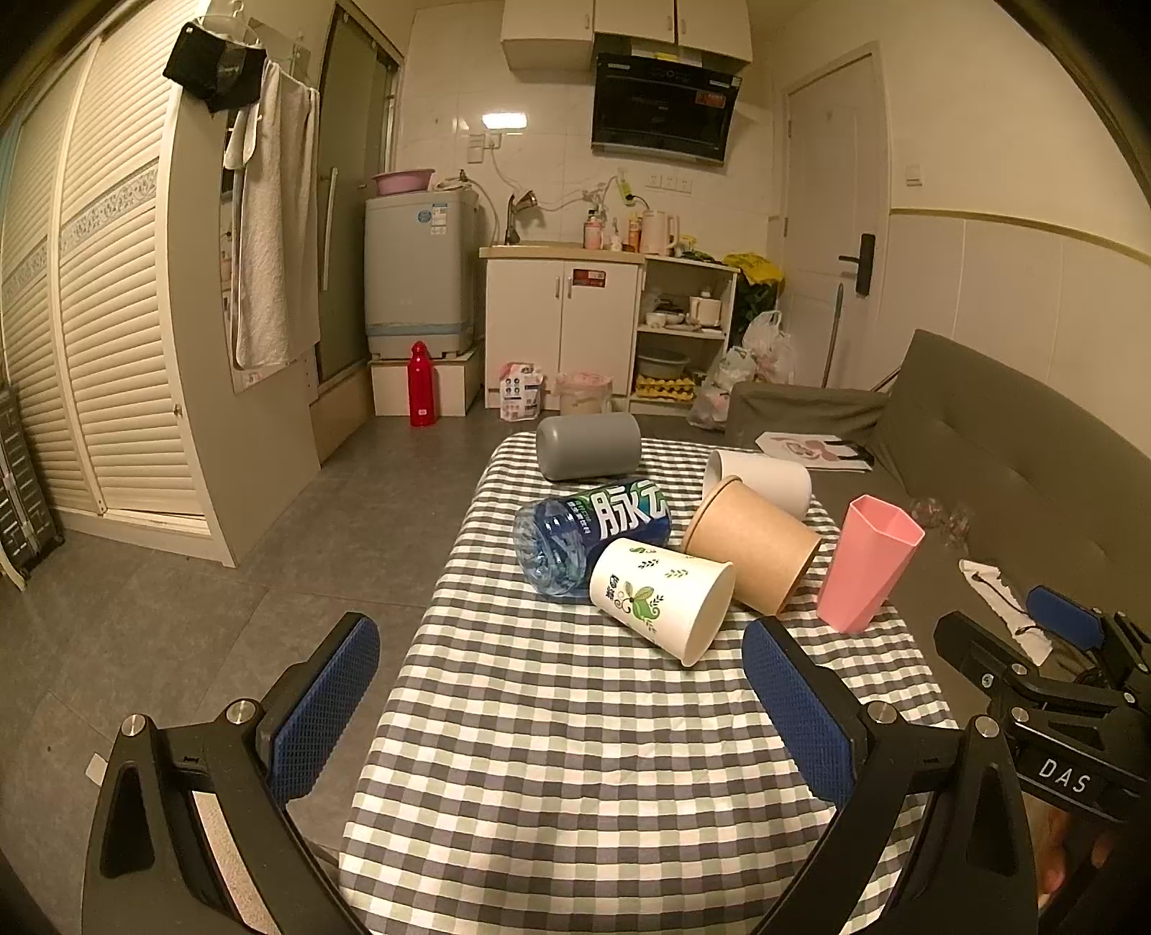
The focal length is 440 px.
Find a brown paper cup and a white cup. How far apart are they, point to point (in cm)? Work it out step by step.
Brown paper cup: pixel (737, 527), depth: about 29.7 cm
White cup: pixel (669, 595), depth: about 25.2 cm
Gap in the image plane: about 7.2 cm
Depth gap = 29.7 - 25.2 = 4.5 cm
Distance = sqrt(gap in the image plane^2 + depth gap^2) = sqrt(7.2^2 + 4.5^2) = 8.5 cm
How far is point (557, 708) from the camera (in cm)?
23.8
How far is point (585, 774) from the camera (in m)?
0.200
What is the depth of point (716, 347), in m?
2.164
